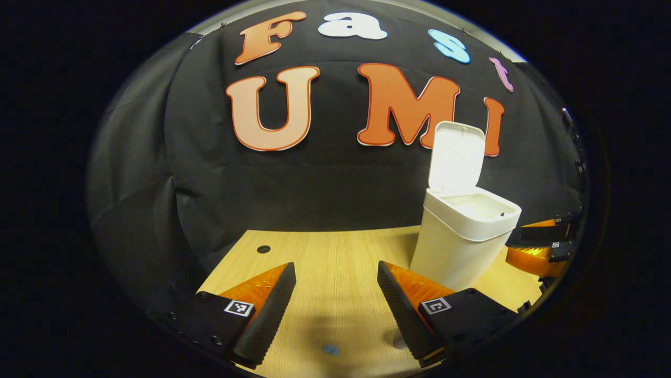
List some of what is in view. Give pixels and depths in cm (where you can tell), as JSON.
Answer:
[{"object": "light wooden table", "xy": [325, 257], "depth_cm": 44.8}, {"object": "white desktop garbage bin", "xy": [462, 241]}]

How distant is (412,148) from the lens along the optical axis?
489 millimetres

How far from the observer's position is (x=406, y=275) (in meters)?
0.109

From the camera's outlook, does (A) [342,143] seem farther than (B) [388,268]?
Yes

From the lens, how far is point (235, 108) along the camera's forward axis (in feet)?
1.379

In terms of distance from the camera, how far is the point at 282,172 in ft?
1.695

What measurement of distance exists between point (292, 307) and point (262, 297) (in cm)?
27.4

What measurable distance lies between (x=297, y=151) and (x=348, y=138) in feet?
0.527

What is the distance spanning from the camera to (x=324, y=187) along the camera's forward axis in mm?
537

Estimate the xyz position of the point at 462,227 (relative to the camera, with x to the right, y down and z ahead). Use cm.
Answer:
(20.9, 6.5, 21.3)

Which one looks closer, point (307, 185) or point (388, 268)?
point (388, 268)

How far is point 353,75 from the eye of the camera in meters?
0.396

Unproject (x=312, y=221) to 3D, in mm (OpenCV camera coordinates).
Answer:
(-81, 119, 579)

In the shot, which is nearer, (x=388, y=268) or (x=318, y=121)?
(x=388, y=268)

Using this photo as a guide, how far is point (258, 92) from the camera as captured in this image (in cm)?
40.6

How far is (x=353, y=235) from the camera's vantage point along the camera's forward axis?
1.853 feet

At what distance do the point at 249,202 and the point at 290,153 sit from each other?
253mm

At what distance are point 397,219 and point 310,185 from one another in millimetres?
345
